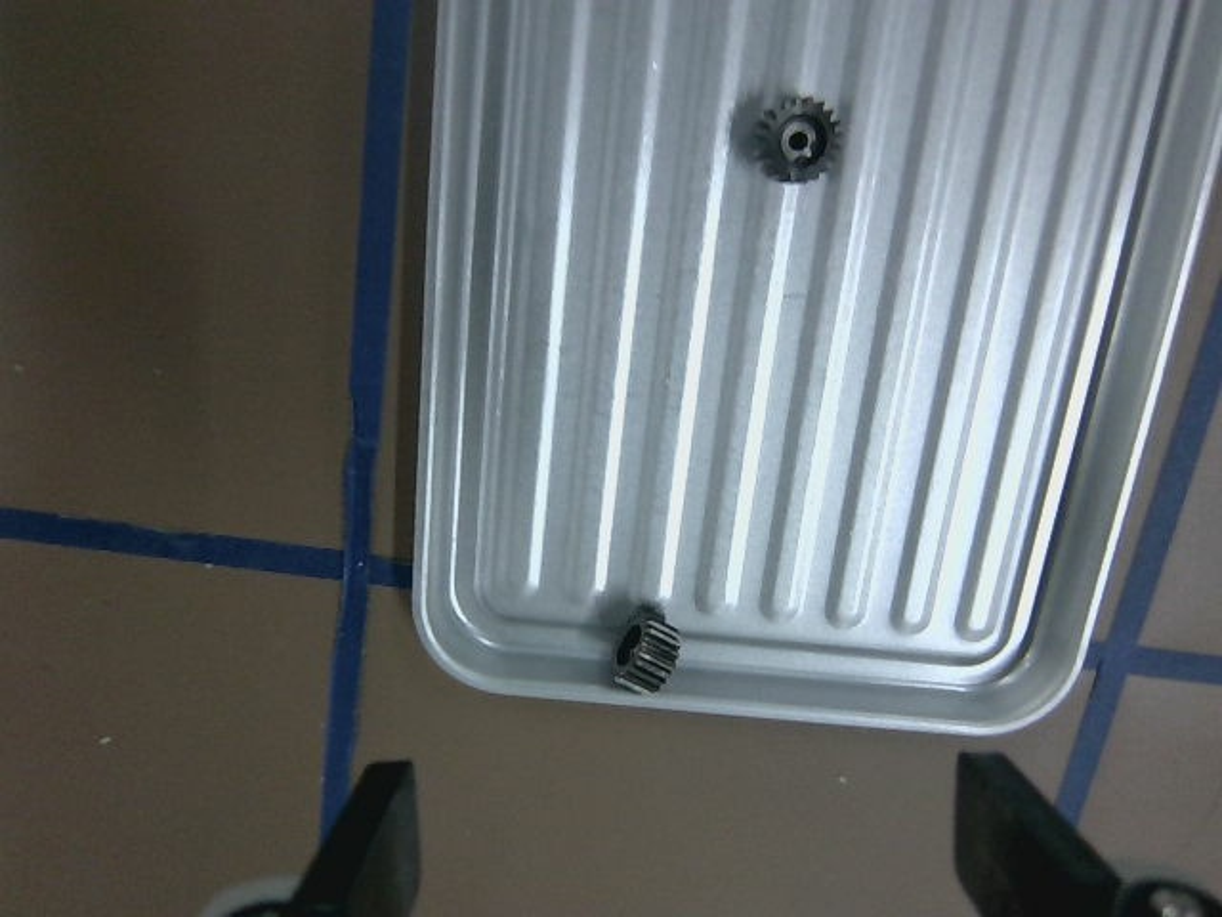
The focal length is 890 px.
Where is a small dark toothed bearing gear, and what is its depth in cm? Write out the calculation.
Position in the image: (795, 132)
Edge pixels: (755, 140), (839, 140)
Apparent size = 839 - 755 = 84 px
Real size ≈ 2.1 cm
Depth = focal length × real size / apparent size = 890 × 2.1 / 84 = 22.2 cm
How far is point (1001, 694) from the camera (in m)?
0.272
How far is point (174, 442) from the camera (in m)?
0.256
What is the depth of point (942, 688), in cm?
27.4
